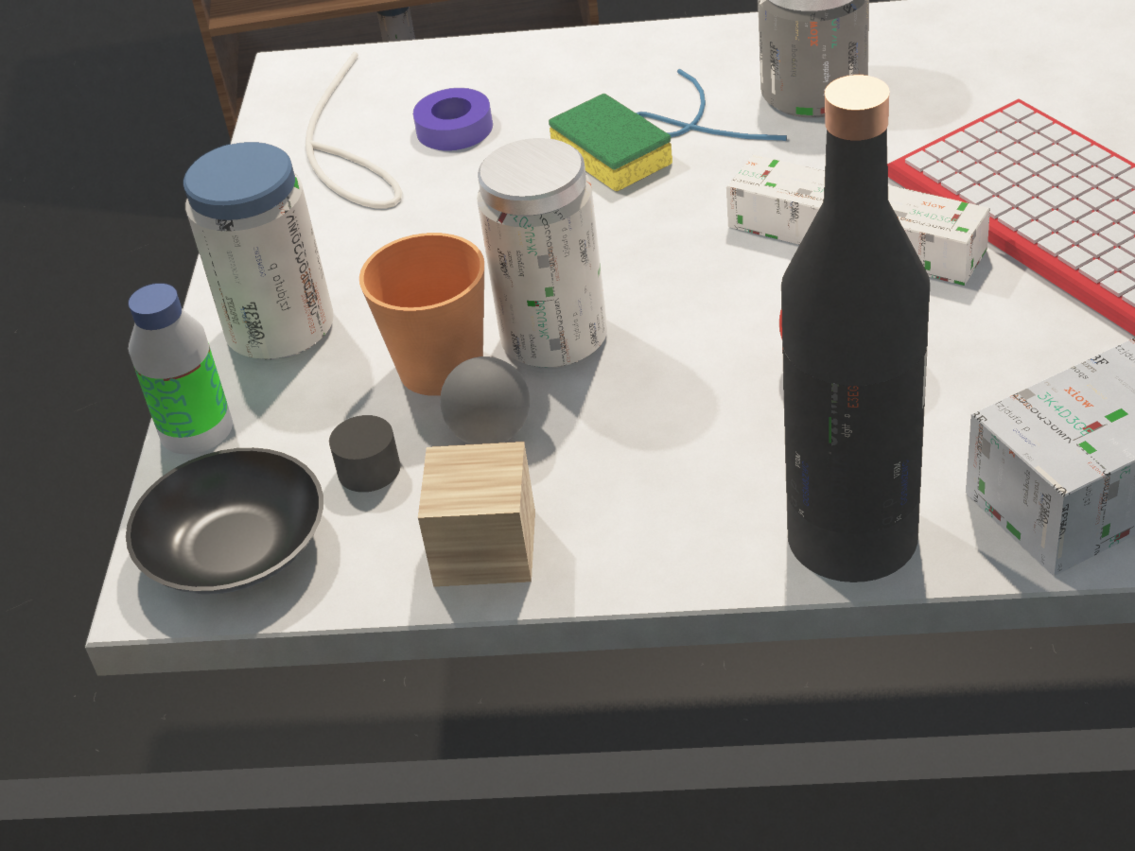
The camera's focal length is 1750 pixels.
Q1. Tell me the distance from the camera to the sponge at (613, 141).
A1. 1.31 meters, roughly.

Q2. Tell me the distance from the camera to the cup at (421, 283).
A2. 1.17 meters, roughly.

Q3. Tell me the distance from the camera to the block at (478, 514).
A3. 0.99 meters, roughly.

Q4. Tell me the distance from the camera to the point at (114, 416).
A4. 2.22 meters, roughly.

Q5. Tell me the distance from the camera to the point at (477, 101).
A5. 1.38 meters, roughly.

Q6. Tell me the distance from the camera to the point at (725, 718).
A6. 1.77 meters, roughly.

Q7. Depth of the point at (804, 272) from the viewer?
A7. The point at (804, 272) sits about 0.88 meters away.

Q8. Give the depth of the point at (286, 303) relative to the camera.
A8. Roughly 1.17 meters.

